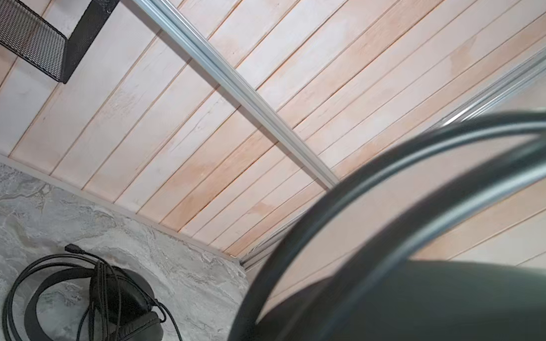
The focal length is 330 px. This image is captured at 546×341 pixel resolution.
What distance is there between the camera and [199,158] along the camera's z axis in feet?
2.472

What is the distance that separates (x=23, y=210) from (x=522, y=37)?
1.057m

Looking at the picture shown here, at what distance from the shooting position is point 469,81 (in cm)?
87.5

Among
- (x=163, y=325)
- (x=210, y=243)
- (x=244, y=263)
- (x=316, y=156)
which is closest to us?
(x=163, y=325)

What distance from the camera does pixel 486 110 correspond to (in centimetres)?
88.7

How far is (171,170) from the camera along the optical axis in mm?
745

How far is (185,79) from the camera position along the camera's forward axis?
24.62 inches

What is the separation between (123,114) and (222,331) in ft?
1.673

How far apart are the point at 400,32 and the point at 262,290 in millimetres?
738

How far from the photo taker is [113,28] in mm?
529

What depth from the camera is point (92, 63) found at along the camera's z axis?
0.547m

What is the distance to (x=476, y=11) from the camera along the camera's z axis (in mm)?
753

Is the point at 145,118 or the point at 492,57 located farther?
the point at 492,57

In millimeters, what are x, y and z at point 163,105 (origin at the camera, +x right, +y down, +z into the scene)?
(-214, -115, 641)

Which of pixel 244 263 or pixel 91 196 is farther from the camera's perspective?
pixel 244 263

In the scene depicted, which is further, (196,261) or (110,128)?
(196,261)

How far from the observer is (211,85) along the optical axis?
653 millimetres

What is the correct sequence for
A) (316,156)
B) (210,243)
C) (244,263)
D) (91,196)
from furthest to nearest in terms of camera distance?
(244,263) > (210,243) > (316,156) > (91,196)

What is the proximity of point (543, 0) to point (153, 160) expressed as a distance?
848 millimetres

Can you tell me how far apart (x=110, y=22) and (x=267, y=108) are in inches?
11.87

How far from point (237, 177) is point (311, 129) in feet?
0.682

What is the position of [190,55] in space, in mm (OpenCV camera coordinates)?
(-136, -170, 547)

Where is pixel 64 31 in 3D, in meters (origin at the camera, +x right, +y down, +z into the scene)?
(-0.323, -0.200, 0.503)
